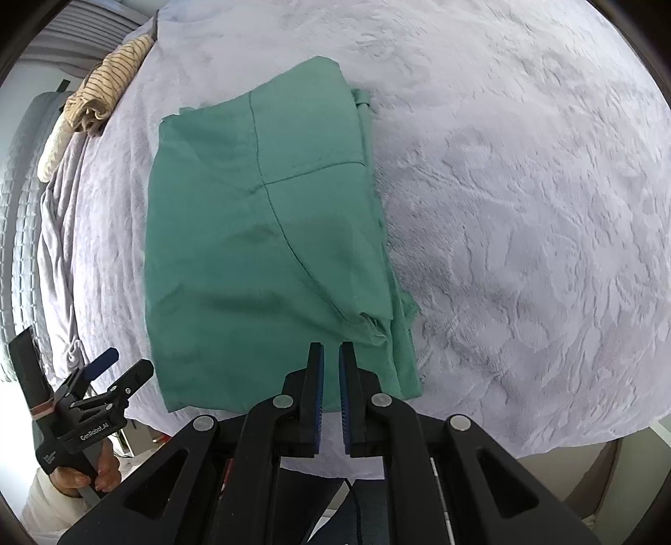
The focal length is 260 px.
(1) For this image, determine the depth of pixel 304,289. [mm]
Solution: 159 mm
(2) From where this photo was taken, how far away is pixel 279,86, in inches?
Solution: 6.3 in
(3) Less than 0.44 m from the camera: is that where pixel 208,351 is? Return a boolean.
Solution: true
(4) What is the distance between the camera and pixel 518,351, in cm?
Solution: 14.4 cm
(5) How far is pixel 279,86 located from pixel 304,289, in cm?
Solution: 16.2 cm
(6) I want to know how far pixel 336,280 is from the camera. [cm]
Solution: 14.7 cm
